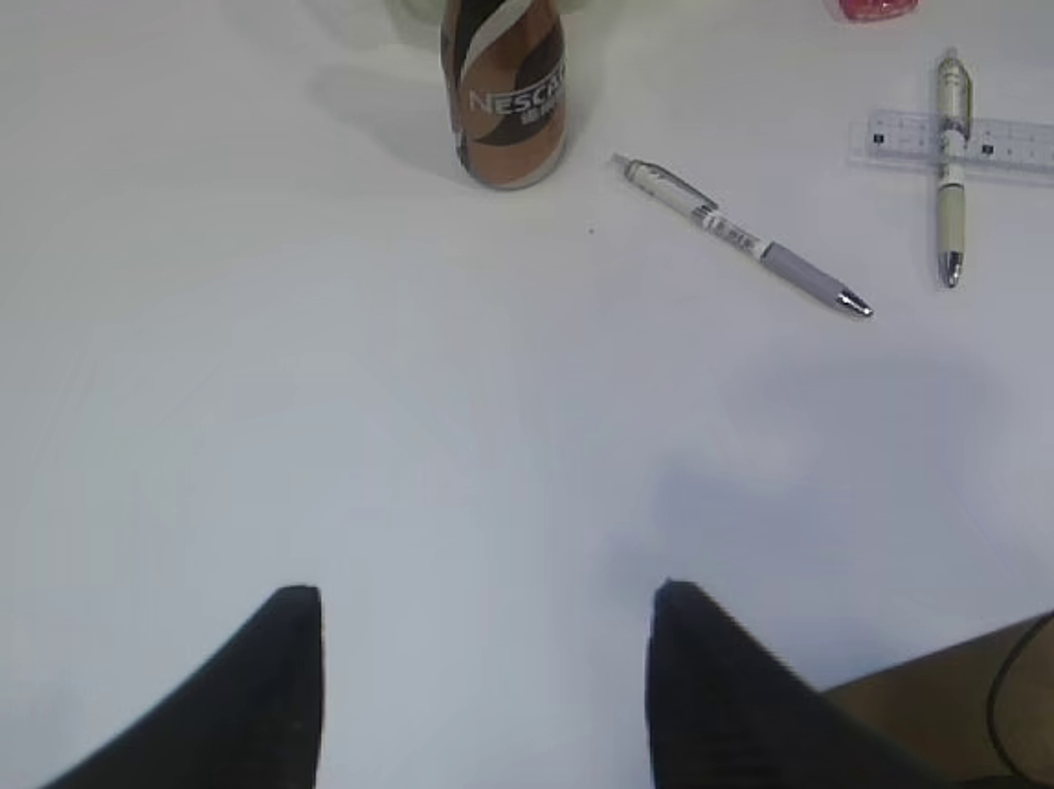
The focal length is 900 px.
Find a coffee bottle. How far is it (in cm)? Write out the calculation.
Position in the image: (504, 94)
Opposite edges: (447, 95), (564, 95)
Size in the image = 564 - 447 = 117 px
Real size ≈ 5.5 cm
Distance from the camera = focal length * real size / size in the image = 900 * 5.5 / 117 = 42.3 cm
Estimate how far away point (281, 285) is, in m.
0.453
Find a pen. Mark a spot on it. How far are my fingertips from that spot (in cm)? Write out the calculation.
Where the fingertips would meet: at (485, 648), depth ≈ 12.0 cm
Pen: at (742, 237), depth ≈ 42.9 cm
Ahead = object depth - fingertip depth = 42.9 - 12.0 = 30.9 cm
Right of the fingertips ≈ 12.7 cm
Down from the fingertips ≈ -11.4 cm
Distance = sqrt(ahead^2 + right^2 + down^2) = sqrt(30.9^2 + 12.7^2 + (-11.4)^2) = 35.3 cm
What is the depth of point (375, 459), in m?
0.405
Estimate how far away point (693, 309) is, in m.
0.422
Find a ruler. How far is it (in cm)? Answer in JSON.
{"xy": [1010, 147], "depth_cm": 43.9}
